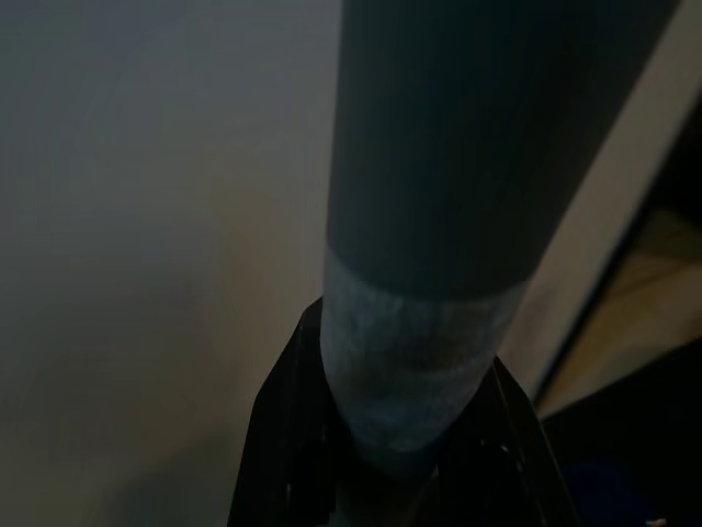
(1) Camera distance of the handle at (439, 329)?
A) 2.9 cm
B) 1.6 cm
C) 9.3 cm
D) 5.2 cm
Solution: D) 5.2 cm
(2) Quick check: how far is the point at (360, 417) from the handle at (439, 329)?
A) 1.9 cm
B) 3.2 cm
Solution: A) 1.9 cm
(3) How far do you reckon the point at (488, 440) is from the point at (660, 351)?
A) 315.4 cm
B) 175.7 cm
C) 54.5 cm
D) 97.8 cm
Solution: D) 97.8 cm
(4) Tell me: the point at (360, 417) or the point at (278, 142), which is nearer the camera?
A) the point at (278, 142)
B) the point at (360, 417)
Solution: B) the point at (360, 417)
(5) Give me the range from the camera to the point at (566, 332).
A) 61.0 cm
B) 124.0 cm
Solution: A) 61.0 cm
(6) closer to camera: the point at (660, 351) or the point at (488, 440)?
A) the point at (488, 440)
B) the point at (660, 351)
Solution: A) the point at (488, 440)
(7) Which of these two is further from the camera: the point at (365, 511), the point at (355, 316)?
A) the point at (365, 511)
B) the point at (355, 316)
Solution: A) the point at (365, 511)
